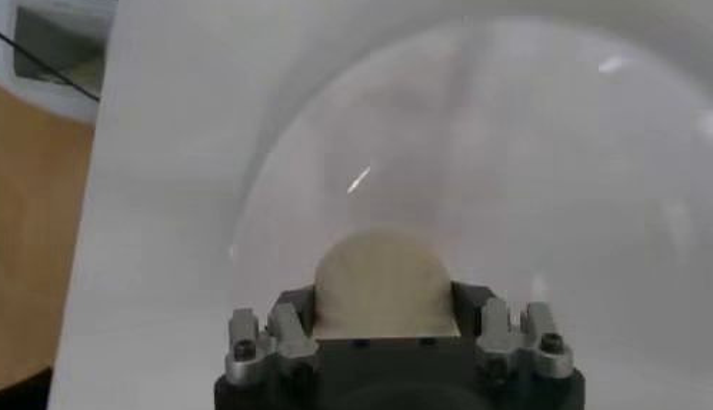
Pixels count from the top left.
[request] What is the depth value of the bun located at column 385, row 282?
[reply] 23.0 cm.
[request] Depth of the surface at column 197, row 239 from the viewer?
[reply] 29.6 cm.
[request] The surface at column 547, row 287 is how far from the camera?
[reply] 27.5 cm.
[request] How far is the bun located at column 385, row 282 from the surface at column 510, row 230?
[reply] 9.2 cm.
